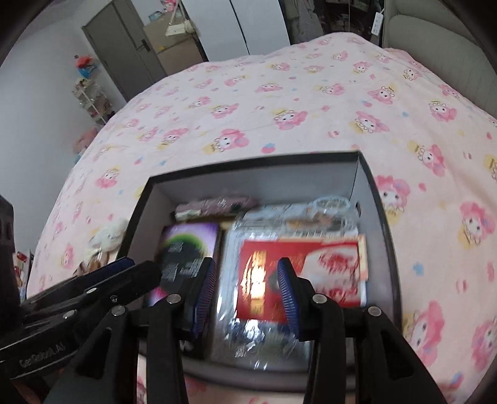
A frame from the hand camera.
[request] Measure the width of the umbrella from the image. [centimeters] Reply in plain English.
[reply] Close to 2.9 centimeters.
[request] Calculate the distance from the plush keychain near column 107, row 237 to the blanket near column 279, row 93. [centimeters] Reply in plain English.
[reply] My estimate is 58.0 centimeters.
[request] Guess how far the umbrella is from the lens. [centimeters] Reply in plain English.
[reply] About 26.7 centimeters from the camera.
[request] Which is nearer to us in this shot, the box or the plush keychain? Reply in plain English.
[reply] It looks like the box is nearer.
